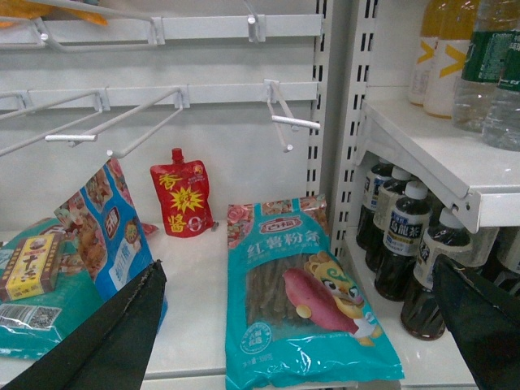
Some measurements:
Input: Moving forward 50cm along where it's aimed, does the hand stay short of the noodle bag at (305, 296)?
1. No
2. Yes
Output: 1. No
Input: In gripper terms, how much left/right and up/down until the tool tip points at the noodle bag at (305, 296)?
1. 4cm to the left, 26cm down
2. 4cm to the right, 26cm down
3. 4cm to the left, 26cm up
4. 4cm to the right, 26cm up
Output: 2. 4cm to the right, 26cm down
